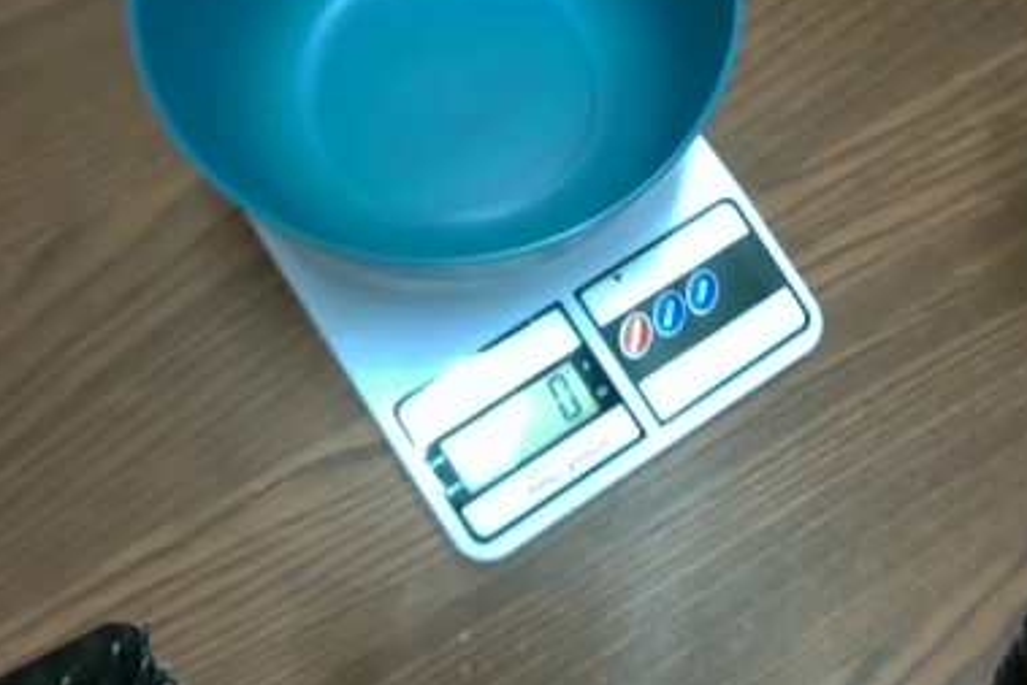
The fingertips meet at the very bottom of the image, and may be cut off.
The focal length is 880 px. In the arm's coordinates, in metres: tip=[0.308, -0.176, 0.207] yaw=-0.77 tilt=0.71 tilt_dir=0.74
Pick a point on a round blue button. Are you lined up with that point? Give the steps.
Round blue button: at (703, 285)
Spot straight below the gripper: (548, 619)
Gap right in the picture ≈ 0.052 m
Gap up in the picture ≈ 0.114 m
Picture right, in the arm's axes = (cos(yaw), sin(yaw)) = (cos(-0.77), sin(-0.77)) = (0.718, -0.696)
Picture up, in the arm's axes = (-sin(yaw), cos(yaw)) = (0.696, 0.718)
Move = gap right × picture right + gap up × picture up = 0.052 × (0.718, -0.696) + 0.114 × (0.696, 0.718) = (0.117, 0.046) m
New position = tip + move = (0.308, -0.176) + (0.117, 0.046) = (0.425, -0.130) m
Length of the move = √(0.117² + 0.046²) = 0.126 m
Lined up (within 0.02 m)? 0.126 ≥ 0.02, so no
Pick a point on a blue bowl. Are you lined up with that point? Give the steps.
Blue bowl: at (437, 41)
Spot straight below the gripper: (548, 619)
Gap right in the picture ≈ -0.044 m
Gap up in the picture ≈ 0.192 m
Picture right, in the arm's axes = (cos(yaw), sin(yaw)) = (cos(-0.77), sin(-0.77)) = (0.718, -0.696)
Picture up, in the arm's axes = (-sin(yaw), cos(yaw)) = (0.696, 0.718)
Move = gap right × picture right + gap up × picture up = -0.044 × (0.718, -0.696) + 0.192 × (0.696, 0.718) = (0.102, 0.168) m
New position = tip + move = (0.308, -0.176) + (0.102, 0.168) = (0.410, -0.008) m
Length of the move = √(0.102² + 0.168²) = 0.197 m
Lined up (within 0.02 m)? 0.197 ≥ 0.02, so no
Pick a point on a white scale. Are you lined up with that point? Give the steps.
White scale: at (535, 374)
Spot straight below the gripper: (548, 619)
Gap right in the picture ≈ -0.007 m
Gap up in the picture ≈ 0.081 m
Picture right, in the arm's axes = (cos(yaw), sin(yaw)) = (cos(-0.77), sin(-0.77)) = (0.718, -0.696)
Picture up, in the arm's axes = (-sin(yaw), cos(yaw)) = (0.696, 0.718)
Move = gap right × picture right + gap up × picture up = -0.007 × (0.718, -0.696) + 0.081 × (0.696, 0.718) = (0.051, 0.063) m
New position = tip + move = (0.308, -0.176) + (0.051, 0.063) = (0.359, -0.113) m
Length of the move = √(0.051² + 0.063²) = 0.081 m
Lined up (within 0.02 m)? 0.081 ≥ 0.02, so no
